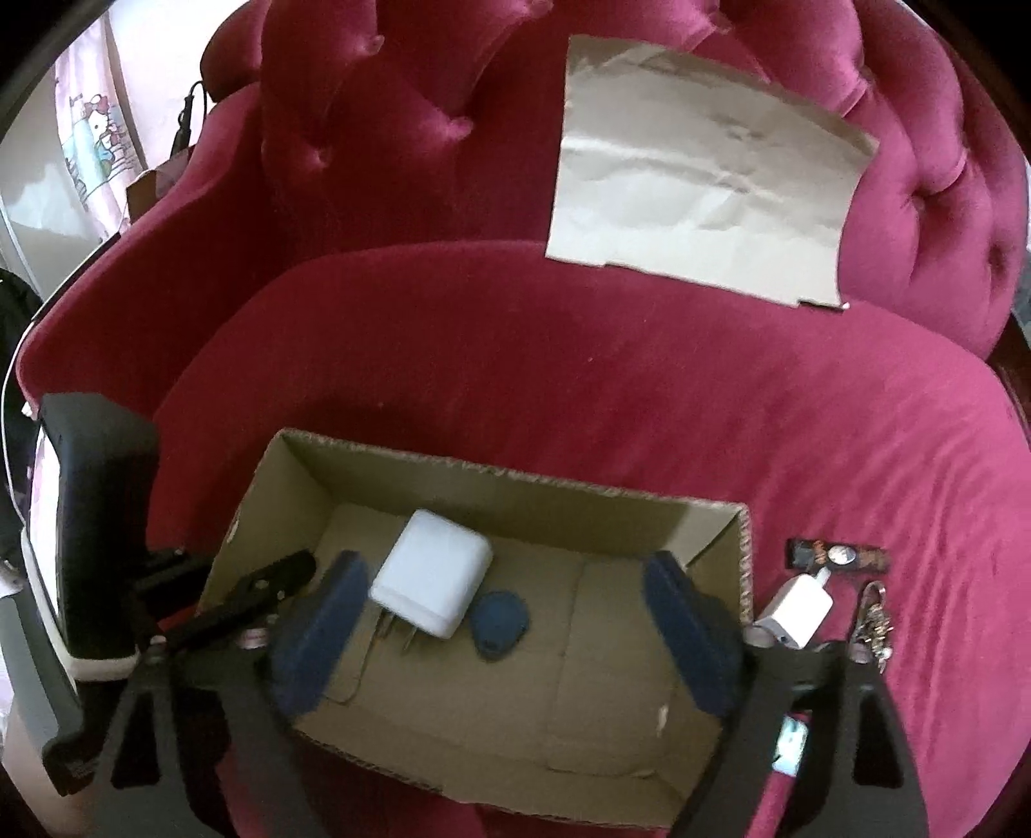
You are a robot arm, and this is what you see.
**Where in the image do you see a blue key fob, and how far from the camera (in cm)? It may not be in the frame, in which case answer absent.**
column 497, row 618, 17.4 cm

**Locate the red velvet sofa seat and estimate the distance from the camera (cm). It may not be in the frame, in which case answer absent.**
column 580, row 361, 26.3 cm

